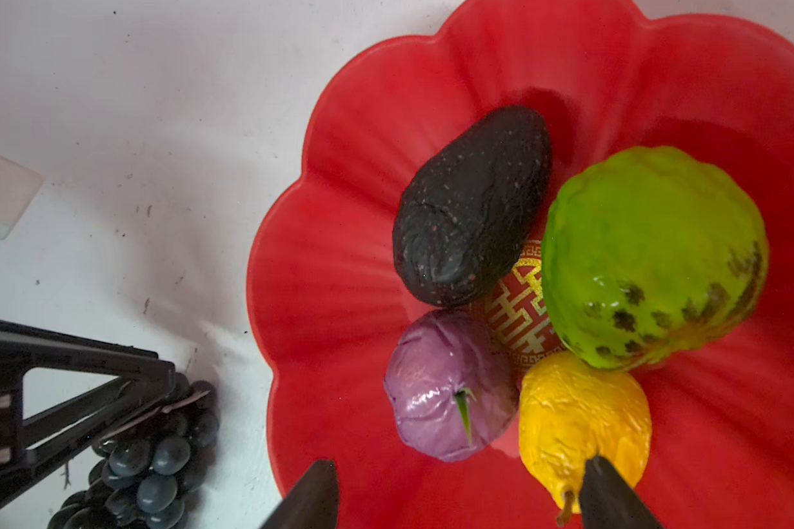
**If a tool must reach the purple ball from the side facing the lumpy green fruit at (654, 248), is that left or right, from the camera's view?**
right

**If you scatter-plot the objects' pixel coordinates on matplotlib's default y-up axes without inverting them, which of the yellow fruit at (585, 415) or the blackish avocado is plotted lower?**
the blackish avocado

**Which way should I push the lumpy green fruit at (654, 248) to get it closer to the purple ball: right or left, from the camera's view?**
left

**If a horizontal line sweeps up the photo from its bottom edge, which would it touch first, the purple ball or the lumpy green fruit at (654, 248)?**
the purple ball

